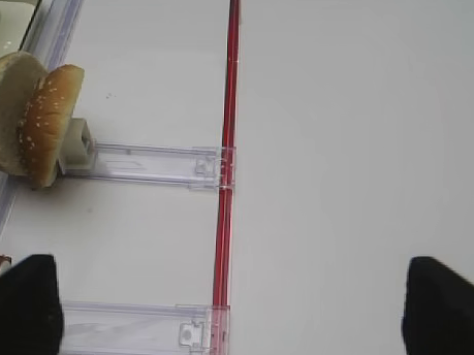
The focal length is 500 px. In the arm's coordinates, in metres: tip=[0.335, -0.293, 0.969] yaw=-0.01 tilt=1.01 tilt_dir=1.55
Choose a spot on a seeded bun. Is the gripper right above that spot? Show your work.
Seeded bun: pixel (45, 122)
Where the gripper would land: below the image
Error right in the image: about -0.117 m
Error up in the image: about 0.166 m
Image right, in the arm's axes = (cos(yaw), sin(yaw)) = (cos(-0.01), sin(-0.01)) = (1.000, -0.010)
Image up, in the arm's axes = (-sin(yaw), cos(yaw)) = (0.010, 1.000)
Move = error right * image right + error up * image up = -0.117 * (1.000, -0.010) + 0.166 * (0.010, 1.000) = (-0.115, 0.167) m
Target = tip + move = (0.335, -0.293) + (-0.115, 0.167) = (0.220, -0.126) m
Length of the move = sqrt((-0.115)^2 + 0.167^2) = 0.203 m
Lined up (within 0.02 m)? 0.203 >= 0.02, so no
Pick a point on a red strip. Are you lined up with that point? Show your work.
Red strip: pixel (222, 261)
Where the gripper would land: below the image
Error right in the image: about -0.001 m
Error up in the image: about 0.109 m
Image right, in the arm's axes = (cos(yaw), sin(yaw)) = (cos(-0.01), sin(-0.01)) = (1.000, -0.010)
Image up, in the arm's axes = (-sin(yaw), cos(yaw)) = (0.010, 1.000)
Move = error right * image right + error up * image up = -0.001 * (1.000, -0.010) + 0.109 * (0.010, 1.000) = (0.000, 0.109) m
Target = tip + move = (0.335, -0.293) + (0.000, 0.109) = (0.335, -0.184) m
Length of the move = sqrt(0.000^2 + 0.109^2) = 0.109 m
Lined up (within 0.02 m)? 0.109 >= 0.02, so no
